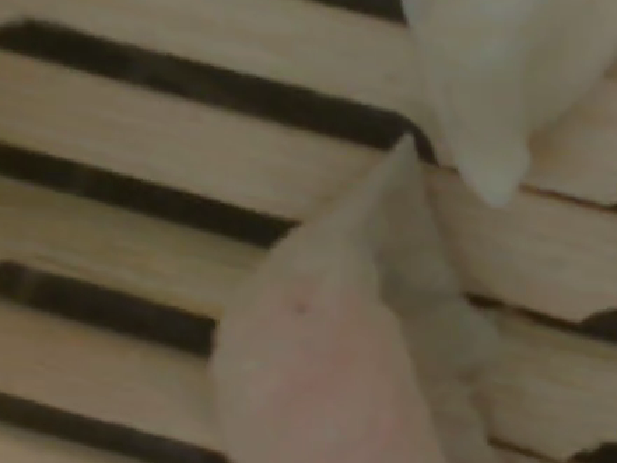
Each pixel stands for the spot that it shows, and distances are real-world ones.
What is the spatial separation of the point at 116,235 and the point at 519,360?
0.160ft

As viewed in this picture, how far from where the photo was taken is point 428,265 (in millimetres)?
138

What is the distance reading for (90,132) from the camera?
0.151 meters

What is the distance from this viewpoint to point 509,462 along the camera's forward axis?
0.453 ft

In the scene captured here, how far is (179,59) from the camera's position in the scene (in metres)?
0.151

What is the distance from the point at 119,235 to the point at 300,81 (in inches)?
1.09

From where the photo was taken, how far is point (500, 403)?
13.8cm

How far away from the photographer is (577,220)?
5.44 inches

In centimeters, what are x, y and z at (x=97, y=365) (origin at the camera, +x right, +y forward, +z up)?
(-2.5, 15.1, -1.6)

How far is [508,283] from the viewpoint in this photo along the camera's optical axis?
13.9 cm

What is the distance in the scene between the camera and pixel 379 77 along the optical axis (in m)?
0.142

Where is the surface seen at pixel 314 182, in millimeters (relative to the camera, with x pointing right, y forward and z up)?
(1, 143, 5)

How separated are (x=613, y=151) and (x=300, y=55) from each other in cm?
3.7

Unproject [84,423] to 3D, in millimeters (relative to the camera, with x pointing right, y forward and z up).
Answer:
(-27, 153, -23)

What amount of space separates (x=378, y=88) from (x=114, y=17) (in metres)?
0.032

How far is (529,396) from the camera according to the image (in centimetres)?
13.8

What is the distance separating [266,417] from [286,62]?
0.041 metres

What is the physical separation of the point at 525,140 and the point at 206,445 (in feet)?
0.166
